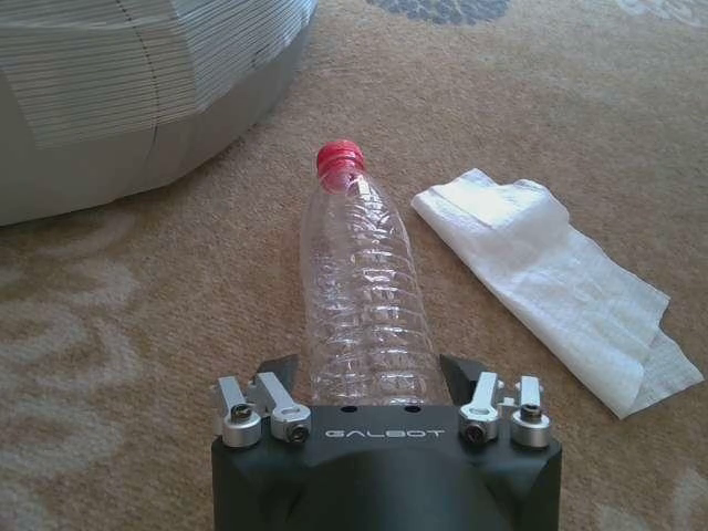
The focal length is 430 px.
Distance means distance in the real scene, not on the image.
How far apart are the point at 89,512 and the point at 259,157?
0.812ft

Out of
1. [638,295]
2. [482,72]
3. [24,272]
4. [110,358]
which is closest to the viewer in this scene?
[110,358]

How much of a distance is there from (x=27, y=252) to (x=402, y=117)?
0.996 ft

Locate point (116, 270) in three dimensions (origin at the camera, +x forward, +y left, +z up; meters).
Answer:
(0.258, 0.139, -0.001)

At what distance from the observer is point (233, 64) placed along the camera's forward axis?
262 millimetres

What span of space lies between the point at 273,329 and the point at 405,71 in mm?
328

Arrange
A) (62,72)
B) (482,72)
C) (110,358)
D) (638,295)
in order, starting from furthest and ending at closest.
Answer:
(482,72) → (638,295) → (110,358) → (62,72)

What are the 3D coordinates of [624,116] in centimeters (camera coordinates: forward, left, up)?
(43.9, -28.2, 15.6)

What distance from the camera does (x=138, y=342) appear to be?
23.1cm

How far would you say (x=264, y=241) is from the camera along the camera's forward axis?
0.931ft

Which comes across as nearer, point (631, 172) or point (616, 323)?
point (616, 323)

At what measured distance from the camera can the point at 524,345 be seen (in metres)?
0.256

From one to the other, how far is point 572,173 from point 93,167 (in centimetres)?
35.8

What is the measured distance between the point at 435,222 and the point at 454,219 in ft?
0.043

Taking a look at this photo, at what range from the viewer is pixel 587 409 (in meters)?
0.235

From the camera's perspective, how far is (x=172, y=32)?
217mm

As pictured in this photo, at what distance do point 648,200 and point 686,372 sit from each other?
16.5 cm

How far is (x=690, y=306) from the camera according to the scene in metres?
0.287

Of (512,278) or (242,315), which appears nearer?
(242,315)

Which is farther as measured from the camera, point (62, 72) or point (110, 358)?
point (110, 358)

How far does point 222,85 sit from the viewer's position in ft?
0.855

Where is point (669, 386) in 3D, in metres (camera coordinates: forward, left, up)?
(0.243, -0.182, -0.067)

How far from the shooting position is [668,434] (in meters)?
0.230
